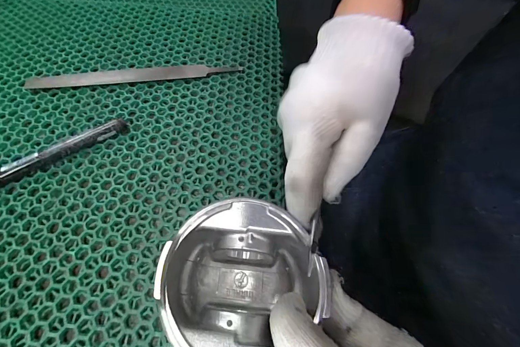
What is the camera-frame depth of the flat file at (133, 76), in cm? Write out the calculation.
Edges: (23, 84), (241, 66)
Real span across the view ≈ 25.7 cm
Apparent span = √((241 − 23)² + (84 − 66)²) = 219 px
Focal length ≈ 270 px
Depth = focal length × real span / apparent span = 270 × 25.7 / 219 = 31.7 cm
